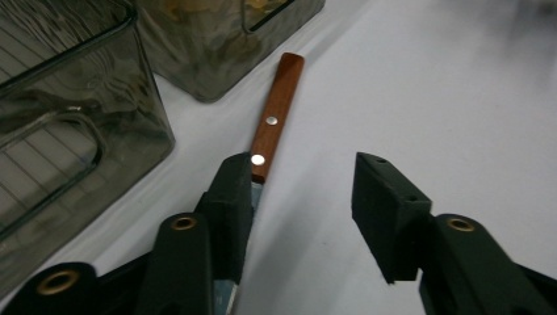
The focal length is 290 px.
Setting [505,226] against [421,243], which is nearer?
[421,243]

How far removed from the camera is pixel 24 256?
4.38 inches

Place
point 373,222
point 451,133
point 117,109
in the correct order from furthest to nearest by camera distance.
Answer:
point 451,133 > point 117,109 > point 373,222

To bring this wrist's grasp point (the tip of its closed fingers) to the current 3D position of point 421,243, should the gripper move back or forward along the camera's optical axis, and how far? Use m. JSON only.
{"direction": "back", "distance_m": 0.042}

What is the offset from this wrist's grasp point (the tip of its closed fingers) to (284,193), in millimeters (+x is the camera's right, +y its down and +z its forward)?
(-6, 12, 37)

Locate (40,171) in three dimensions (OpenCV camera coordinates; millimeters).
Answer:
(-119, 7, 141)

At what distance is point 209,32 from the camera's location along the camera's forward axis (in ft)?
0.460

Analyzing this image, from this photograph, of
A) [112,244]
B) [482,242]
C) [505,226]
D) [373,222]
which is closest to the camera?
[482,242]

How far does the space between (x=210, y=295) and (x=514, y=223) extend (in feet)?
0.571

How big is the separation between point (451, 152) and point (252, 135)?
0.122 metres

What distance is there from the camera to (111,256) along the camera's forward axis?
12.8 centimetres

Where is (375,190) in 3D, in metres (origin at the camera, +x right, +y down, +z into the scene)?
(0.028, 0.010, 0.084)

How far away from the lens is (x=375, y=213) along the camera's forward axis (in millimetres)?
84

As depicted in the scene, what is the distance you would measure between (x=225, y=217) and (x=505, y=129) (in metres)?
0.203

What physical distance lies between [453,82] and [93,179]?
0.765ft

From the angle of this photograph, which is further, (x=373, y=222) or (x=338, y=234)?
(x=338, y=234)

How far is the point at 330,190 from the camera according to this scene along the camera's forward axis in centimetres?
15.4

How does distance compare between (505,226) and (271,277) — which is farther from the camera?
(505,226)

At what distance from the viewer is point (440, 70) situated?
21.2cm

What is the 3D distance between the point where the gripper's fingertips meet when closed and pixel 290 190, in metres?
0.040

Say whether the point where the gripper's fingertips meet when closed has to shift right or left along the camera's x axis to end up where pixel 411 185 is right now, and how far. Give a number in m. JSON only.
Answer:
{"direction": "right", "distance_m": 0.026}

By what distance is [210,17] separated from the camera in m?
0.135

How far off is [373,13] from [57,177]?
0.255 m

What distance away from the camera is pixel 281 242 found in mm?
138

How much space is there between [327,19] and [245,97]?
11.1 cm

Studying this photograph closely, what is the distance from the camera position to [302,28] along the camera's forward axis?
224 millimetres

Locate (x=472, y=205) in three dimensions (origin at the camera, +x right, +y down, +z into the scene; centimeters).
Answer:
(10.7, 2.7, 15.7)
